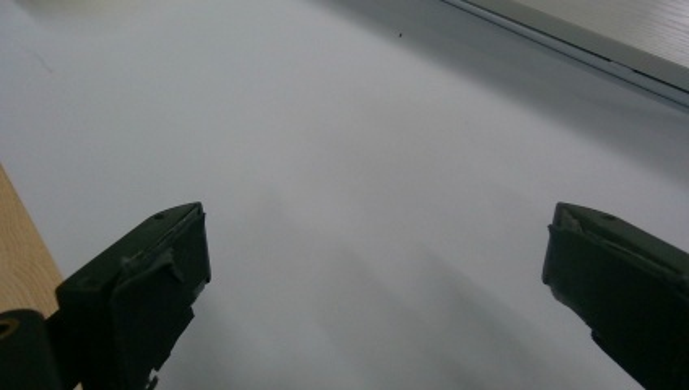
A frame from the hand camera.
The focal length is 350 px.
The camera's distance to the spot at pixel 602,57 comes out to 17.1 centimeters.
The spot at pixel 447,345 and the wooden strip at 20,260 sit about 17.8 centimeters from each other.
The spot at pixel 60,179 lies at a distance from the spot at pixel 371,200 of about 15.0 centimeters.
The distance from the camera to the wooden strip at 20,260 is 15.0 centimeters.
